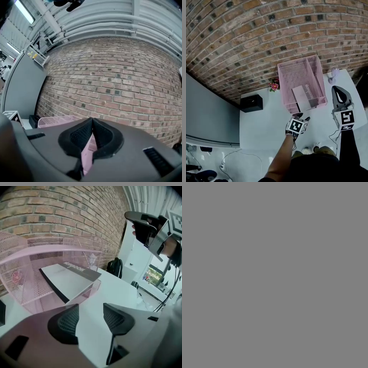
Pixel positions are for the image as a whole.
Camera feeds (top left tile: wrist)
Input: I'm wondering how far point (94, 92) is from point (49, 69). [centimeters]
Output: around 110.7 centimeters
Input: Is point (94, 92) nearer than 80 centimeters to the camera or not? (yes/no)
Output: yes
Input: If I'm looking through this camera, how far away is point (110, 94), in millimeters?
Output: around 455 millimeters
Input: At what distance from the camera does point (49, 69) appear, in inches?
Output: around 36.5 inches
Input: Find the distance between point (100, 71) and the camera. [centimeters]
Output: around 55.6 centimeters
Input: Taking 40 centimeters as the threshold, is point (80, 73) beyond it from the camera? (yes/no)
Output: yes
